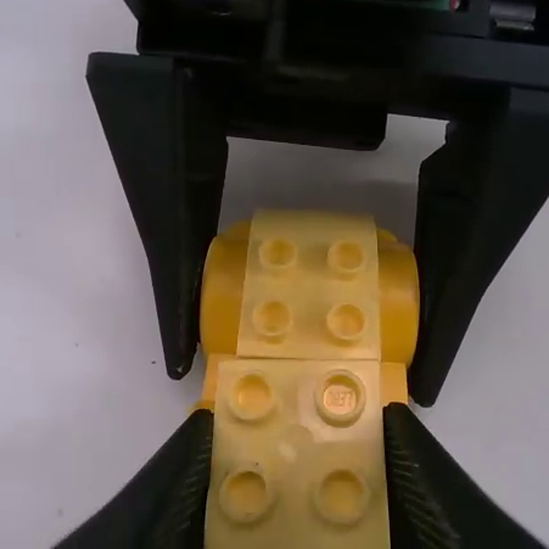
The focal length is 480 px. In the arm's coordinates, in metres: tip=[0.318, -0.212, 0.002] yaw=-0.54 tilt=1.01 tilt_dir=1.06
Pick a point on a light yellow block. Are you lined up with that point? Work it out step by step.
Light yellow block: pixel (298, 476)
Where the gripper would land if it went straight down: (298, 434)
Offset right in the picture ≈ 0.001 m
Offset up in the picture ≈ -0.009 m
Picture right, in the arm's axes = (cos(yaw), sin(yaw)) = (cos(-0.54), sin(-0.54)) = (0.858, -0.514)
Picture up, in the arm's axes = (-sin(yaw), cos(yaw)) = (0.514, 0.858)
Move = offset right · picture right + offset up · picture up = 0.001 · (0.858, -0.514) + (-0.009) · (0.514, 0.858) = (-0.004, -0.008) m
New position = tip + move = (0.318, -0.212) + (-0.004, -0.008) = (0.314, -0.220) m
Distance to move = √((-0.004)² + (-0.008)²) = 0.009 m
Lined up (within 0.02 m)? 0.009 < 0.02, so yes
